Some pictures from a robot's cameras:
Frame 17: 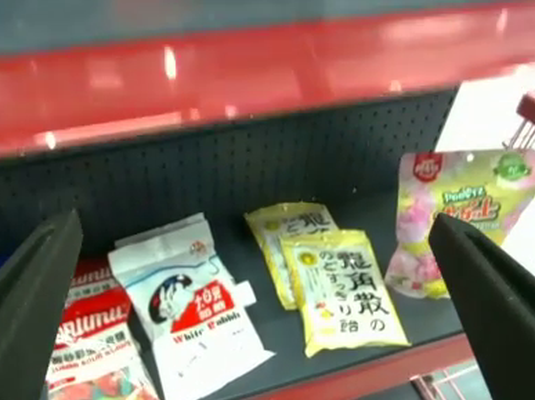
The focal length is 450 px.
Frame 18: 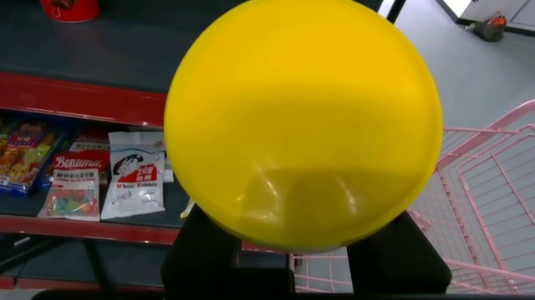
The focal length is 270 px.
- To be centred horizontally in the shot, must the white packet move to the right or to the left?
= right
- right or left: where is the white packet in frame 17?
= left
